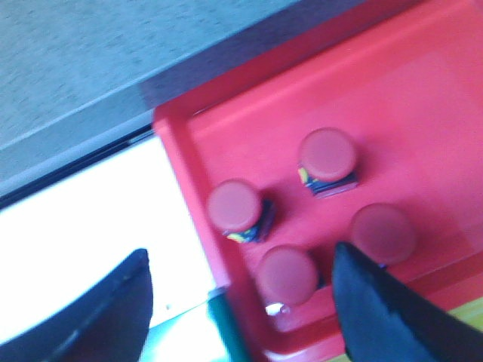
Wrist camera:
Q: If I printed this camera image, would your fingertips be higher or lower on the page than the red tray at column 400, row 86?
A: lower
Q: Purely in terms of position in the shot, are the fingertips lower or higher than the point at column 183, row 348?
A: higher
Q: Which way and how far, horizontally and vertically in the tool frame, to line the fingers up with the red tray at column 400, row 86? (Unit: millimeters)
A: 136 millimeters right, 26 millimeters up
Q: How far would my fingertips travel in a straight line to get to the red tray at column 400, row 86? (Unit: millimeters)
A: approx 274 millimeters
